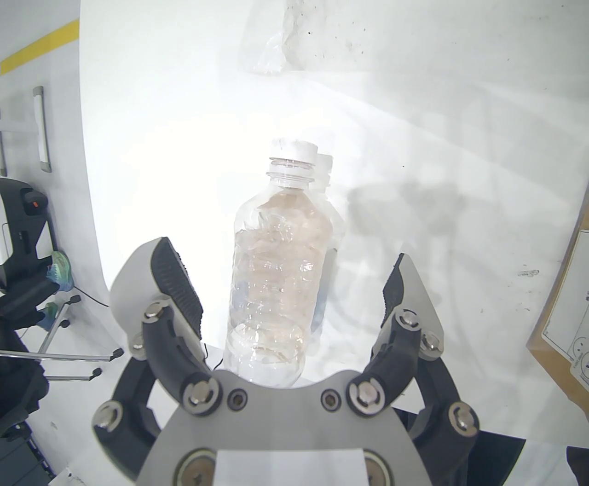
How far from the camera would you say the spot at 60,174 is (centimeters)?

approx. 115.1 centimeters

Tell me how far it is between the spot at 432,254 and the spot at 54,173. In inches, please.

approx. 71.1 inches

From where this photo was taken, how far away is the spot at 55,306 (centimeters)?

approx. 154.7 centimeters

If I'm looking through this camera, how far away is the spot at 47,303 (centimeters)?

approx. 156.5 centimeters

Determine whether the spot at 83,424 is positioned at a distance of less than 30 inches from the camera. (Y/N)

N

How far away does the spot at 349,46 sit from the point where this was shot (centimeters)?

approx. 13.9 centimeters

